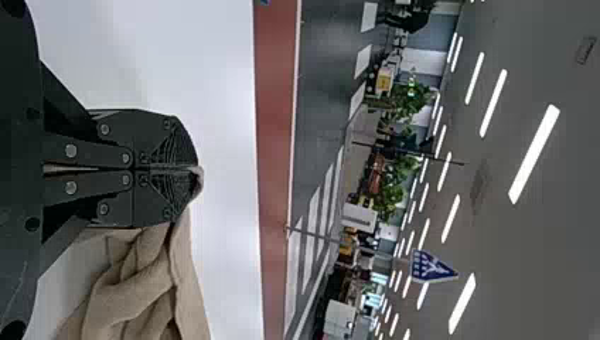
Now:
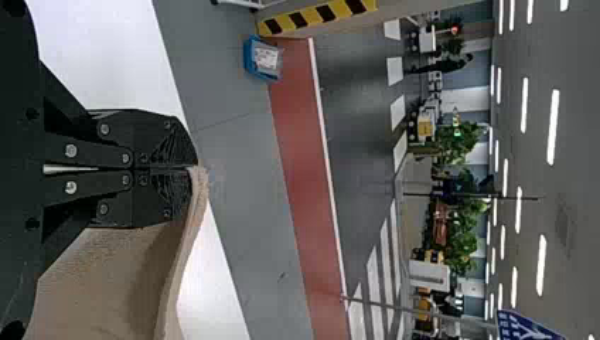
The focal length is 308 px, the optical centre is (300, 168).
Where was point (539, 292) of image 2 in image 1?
[443, 241]
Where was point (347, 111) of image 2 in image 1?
[320, 50]
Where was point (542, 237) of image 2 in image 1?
[457, 196]
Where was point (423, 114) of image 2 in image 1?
[385, 68]
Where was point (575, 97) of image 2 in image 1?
[519, 80]
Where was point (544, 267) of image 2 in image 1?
[452, 221]
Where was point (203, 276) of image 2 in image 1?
[243, 189]
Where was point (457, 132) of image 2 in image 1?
[411, 92]
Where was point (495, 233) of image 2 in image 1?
[420, 188]
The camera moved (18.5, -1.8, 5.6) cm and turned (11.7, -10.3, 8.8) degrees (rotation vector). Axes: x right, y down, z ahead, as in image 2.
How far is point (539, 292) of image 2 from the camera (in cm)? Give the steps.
Same point in image 1: (443, 241)
Lens distortion: small
Without the rotation = (443, 241) rotated by (-11.7, 10.3, -8.8) degrees = (548, 292)
Disparity in x = 548 - 539 = 9 px, too small to triangulate
Depth: about 564.7 cm
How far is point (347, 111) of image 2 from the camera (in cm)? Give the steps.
Same point in image 1: (320, 50)
Lens distortion: small
Without the rotation = (320, 50) rotated by (-11.7, 10.3, -8.8) degrees = (361, 110)
Disparity in x = 361 - 347 = 14 px
Pixels from centre = 361 - 300 = 61 px
Depth = (focal length * move right - pixels from centre * move ahead) / disparity = (308 * 18.5 - 61 * 5.6) / 14 = (5698 - 341.6) / 14 = 5356.4 / 14 = 382.6 cm
